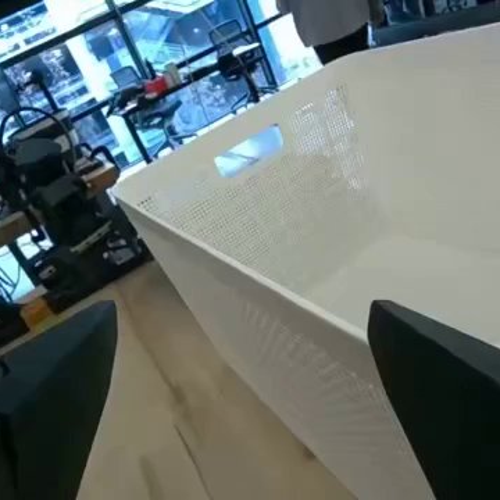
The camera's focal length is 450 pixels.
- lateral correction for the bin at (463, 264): right: 23.8 cm
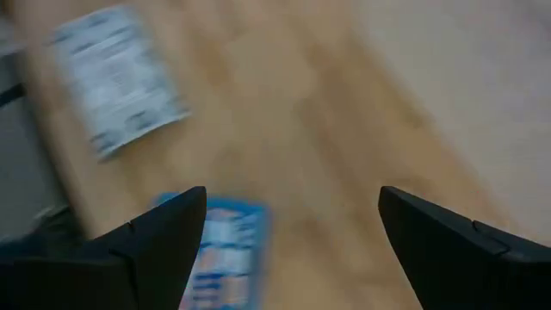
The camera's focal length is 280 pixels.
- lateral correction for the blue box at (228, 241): left: 6.3 cm
